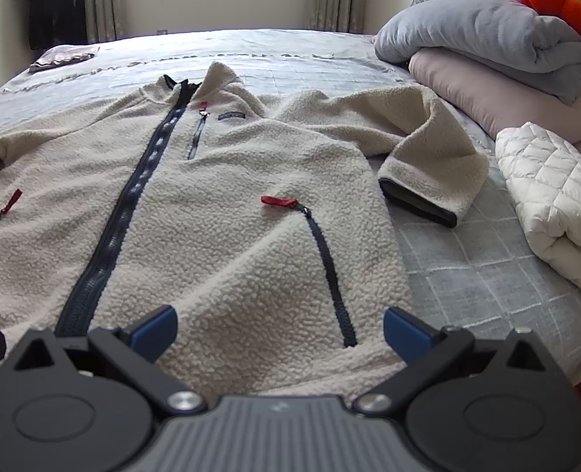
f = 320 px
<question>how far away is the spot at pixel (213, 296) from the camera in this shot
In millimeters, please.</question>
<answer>~218 mm.</answer>
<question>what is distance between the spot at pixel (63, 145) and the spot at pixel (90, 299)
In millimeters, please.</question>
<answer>~339 mm.</answer>
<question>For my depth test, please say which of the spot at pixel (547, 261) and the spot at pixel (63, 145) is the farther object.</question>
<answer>The spot at pixel (63, 145).</answer>
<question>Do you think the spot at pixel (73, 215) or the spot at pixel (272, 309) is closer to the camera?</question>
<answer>The spot at pixel (272, 309).</answer>
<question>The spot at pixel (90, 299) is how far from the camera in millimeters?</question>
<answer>~222 mm.</answer>
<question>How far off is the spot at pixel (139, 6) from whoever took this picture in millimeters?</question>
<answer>~1821 mm.</answer>
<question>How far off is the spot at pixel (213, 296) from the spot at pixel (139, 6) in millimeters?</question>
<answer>~2675 mm.</answer>
